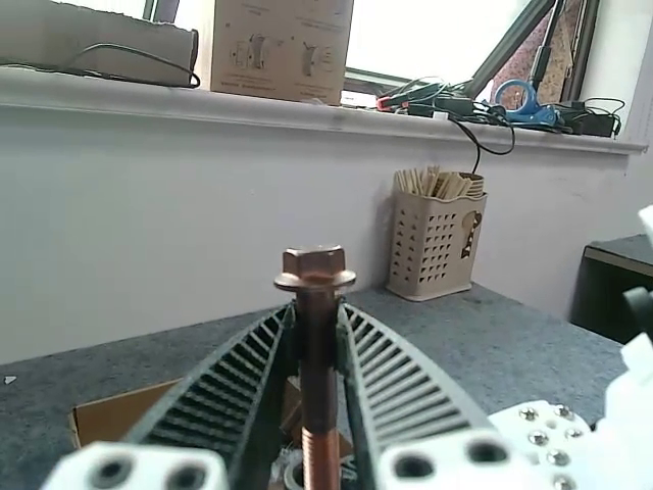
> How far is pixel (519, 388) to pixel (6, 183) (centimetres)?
51.6 centimetres
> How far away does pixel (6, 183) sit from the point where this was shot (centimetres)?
38.5 centimetres
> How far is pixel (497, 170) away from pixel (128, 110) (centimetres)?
56.8 centimetres
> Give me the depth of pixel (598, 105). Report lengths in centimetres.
100.3 centimetres
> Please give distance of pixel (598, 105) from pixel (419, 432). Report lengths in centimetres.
114.1 centimetres
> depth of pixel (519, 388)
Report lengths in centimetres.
47.7 centimetres
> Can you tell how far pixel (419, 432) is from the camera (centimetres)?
7.6 centimetres
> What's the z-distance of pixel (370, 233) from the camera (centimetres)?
66.3 centimetres
